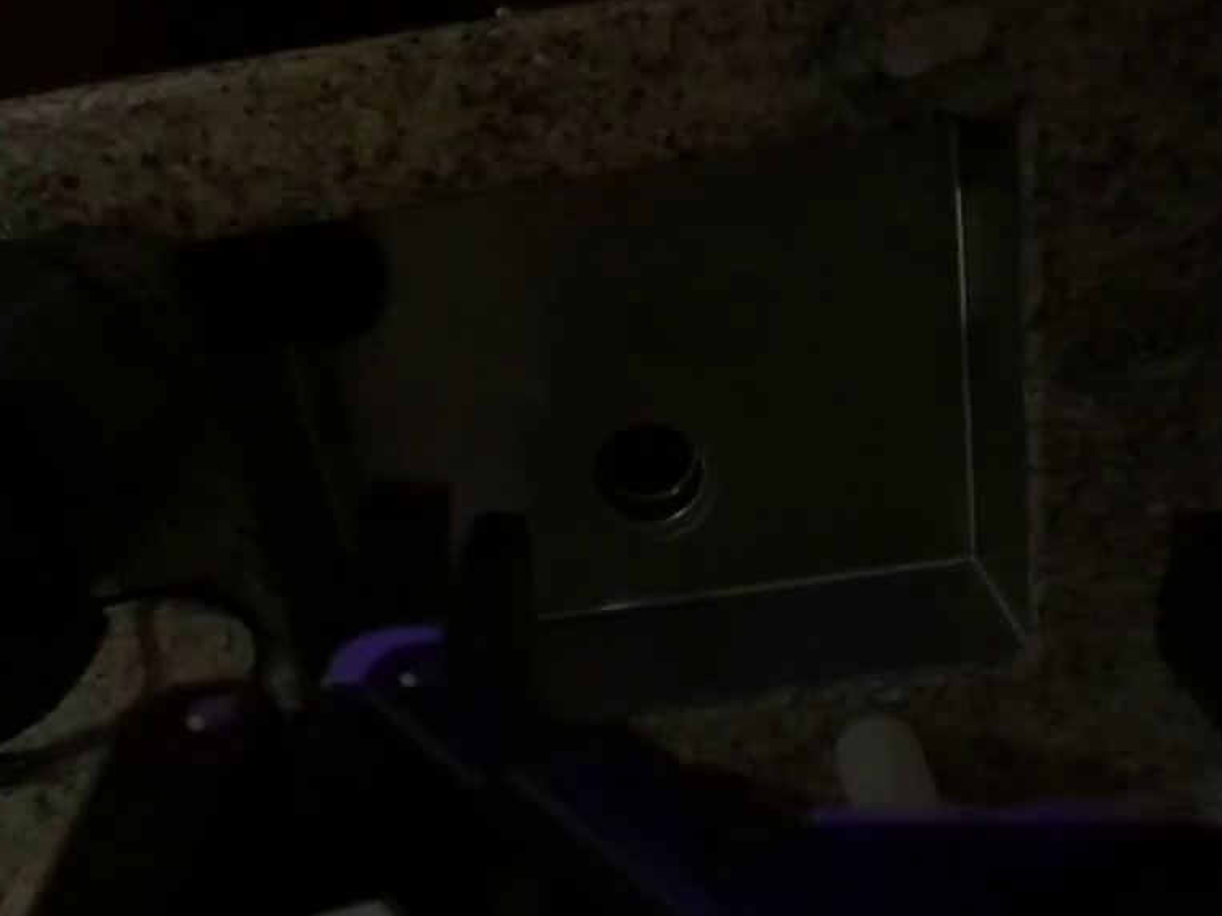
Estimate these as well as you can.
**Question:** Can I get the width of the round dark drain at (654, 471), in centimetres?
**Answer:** 8.4 cm

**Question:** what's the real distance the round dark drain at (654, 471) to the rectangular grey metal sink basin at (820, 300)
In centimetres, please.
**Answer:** 19.6 cm

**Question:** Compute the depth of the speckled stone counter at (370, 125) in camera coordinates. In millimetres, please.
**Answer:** 679 mm

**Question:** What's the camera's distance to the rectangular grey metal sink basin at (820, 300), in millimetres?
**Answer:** 873 mm

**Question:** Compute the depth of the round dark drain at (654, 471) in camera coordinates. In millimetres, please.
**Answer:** 954 mm

